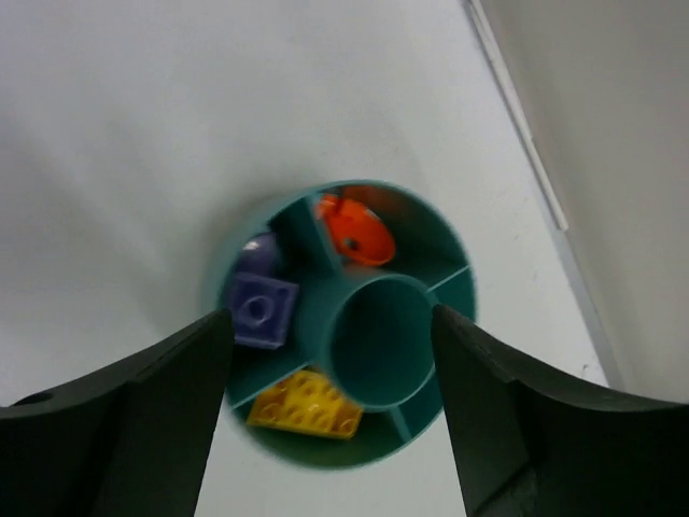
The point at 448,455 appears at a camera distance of 0.374 metres.
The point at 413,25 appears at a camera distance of 0.314 metres.
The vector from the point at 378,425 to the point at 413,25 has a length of 0.281 metres.
